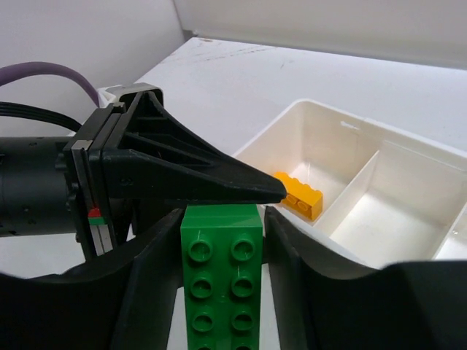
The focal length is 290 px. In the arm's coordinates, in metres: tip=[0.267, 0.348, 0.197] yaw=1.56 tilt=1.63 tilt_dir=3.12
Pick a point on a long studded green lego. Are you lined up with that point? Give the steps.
Long studded green lego: at (221, 235)
Where the gripper would land if it went straight down: (224, 214)
Offset right in the picture: about 0.005 m
Offset up in the picture: about -0.030 m
Picture right, in the arm's axes = (cos(yaw), sin(yaw)) = (cos(1.56), sin(1.56)) = (0.011, 1.000)
Picture up, in the arm's axes = (-sin(yaw), cos(yaw)) = (-1.000, 0.011)
Move = offset right * picture right + offset up * picture up = 0.005 * (0.011, 1.000) + (-0.030) * (-1.000, 0.011) = (0.030, 0.005) m
Target = tip + move = (0.267, 0.348) + (0.030, 0.005) = (0.297, 0.353) m
Length of the move = sqrt(0.030^2 + 0.005^2) = 0.030 m
Lined up (within 0.02 m)? 0.030 >= 0.02, so no
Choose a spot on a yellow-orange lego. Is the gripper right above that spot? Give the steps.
Yellow-orange lego: at (303, 200)
Where the gripper would land if it went straight down: (224, 214)
Offset right in the picture: about 0.053 m
Offset up in the picture: about 0.109 m
Picture right, in the arm's axes = (cos(yaw), sin(yaw)) = (cos(1.56), sin(1.56)) = (0.011, 1.000)
Picture up, in the arm's axes = (-sin(yaw), cos(yaw)) = (-1.000, 0.011)
Move = offset right * picture right + offset up * picture up = 0.053 * (0.011, 1.000) + 0.109 * (-1.000, 0.011) = (-0.108, 0.054) m
Target = tip + move = (0.267, 0.348) + (-0.108, 0.054) = (0.159, 0.402) m
Length of the move = sqrt((-0.108)^2 + 0.054^2) = 0.121 m
Lined up (within 0.02 m)? 0.121 >= 0.02, so no
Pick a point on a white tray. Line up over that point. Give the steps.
White tray: at (391, 184)
Where the gripper would land if it went straight down: (224, 214)
Offset right in the picture: about 0.150 m
Offset up in the picture: about 0.121 m
Picture right, in the arm's axes = (cos(yaw), sin(yaw)) = (cos(1.56), sin(1.56)) = (0.011, 1.000)
Picture up, in the arm's axes = (-sin(yaw), cos(yaw)) = (-1.000, 0.011)
Move = offset right * picture right + offset up * picture up = 0.150 * (0.011, 1.000) + 0.121 * (-1.000, 0.011) = (-0.119, 0.151) m
Target = tip + move = (0.267, 0.348) + (-0.119, 0.151) = (0.148, 0.499) m
Length of the move = sqrt((-0.119)^2 + 0.151^2) = 0.192 m
Lined up to begin with (within 0.02 m)? 0.192 >= 0.02, so no
